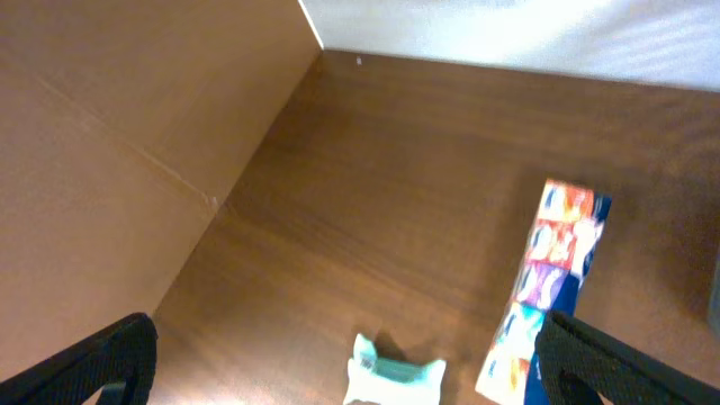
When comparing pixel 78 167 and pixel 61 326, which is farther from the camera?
pixel 61 326

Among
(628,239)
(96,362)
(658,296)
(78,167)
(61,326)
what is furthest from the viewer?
(61,326)

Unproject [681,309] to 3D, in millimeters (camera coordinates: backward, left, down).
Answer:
(-404, -358, 119)

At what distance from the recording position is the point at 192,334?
0.594 metres

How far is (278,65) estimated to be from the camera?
0.725 meters

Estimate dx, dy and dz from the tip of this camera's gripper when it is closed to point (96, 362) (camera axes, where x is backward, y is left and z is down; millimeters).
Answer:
(26, 49, -3)

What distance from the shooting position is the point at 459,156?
581 mm

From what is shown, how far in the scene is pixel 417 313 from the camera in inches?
19.48

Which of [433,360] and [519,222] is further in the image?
[519,222]

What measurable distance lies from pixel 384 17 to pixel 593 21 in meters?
0.333

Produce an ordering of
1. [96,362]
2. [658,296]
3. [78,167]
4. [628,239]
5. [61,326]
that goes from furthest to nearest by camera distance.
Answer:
[61,326]
[78,167]
[628,239]
[658,296]
[96,362]

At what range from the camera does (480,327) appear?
1.516ft

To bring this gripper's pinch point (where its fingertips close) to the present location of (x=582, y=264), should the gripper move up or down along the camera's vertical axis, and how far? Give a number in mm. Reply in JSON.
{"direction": "down", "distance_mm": 35}

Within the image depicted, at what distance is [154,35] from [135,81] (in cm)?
7.2

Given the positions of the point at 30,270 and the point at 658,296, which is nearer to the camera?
the point at 658,296

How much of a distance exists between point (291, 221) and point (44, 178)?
33.6cm

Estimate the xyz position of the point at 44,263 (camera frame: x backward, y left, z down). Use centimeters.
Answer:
(-48.2, 42.2, 8.0)

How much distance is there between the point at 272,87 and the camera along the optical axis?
0.728 meters

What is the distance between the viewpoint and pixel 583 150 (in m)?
0.520

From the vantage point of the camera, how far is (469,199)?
0.543 meters

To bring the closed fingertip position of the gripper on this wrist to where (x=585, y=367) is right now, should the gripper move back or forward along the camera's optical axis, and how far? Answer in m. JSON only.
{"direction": "back", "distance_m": 0.017}

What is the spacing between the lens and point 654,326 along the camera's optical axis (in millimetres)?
405

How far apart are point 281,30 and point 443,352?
2.088ft

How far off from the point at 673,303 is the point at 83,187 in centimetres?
75.1

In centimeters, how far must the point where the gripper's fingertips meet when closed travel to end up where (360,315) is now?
44.2

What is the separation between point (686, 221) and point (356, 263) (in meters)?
0.426

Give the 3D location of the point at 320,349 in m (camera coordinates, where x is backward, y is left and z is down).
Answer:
(-0.515, 0.057, 0.206)
